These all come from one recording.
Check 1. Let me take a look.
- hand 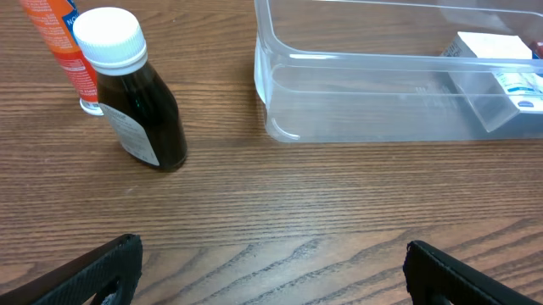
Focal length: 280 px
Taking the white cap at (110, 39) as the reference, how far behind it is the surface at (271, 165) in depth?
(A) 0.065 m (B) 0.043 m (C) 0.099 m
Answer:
(C)
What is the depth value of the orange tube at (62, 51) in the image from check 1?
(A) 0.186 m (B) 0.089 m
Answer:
(A)
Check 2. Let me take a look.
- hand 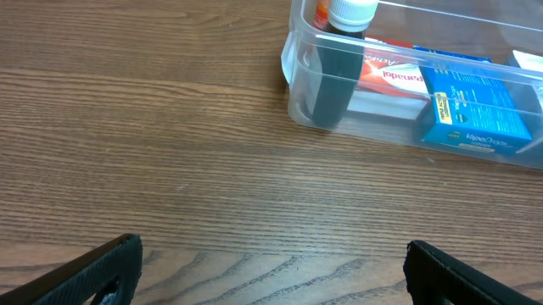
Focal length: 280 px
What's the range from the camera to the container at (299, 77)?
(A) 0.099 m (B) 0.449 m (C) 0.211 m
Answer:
(C)
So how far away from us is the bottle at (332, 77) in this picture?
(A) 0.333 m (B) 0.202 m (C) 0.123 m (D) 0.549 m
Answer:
(B)
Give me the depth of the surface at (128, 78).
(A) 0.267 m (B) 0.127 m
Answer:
(A)
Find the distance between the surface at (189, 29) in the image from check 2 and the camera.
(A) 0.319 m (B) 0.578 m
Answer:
(A)
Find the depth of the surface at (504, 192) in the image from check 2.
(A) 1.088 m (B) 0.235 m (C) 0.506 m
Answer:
(B)
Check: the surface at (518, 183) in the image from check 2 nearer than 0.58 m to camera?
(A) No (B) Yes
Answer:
(B)
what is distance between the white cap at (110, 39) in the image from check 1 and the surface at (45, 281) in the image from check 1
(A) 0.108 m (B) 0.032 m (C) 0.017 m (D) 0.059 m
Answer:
(A)
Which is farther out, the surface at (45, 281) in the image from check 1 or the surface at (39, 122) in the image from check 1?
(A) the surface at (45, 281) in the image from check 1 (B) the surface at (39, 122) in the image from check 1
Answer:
(B)
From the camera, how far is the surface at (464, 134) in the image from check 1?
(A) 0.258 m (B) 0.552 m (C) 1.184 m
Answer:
(A)
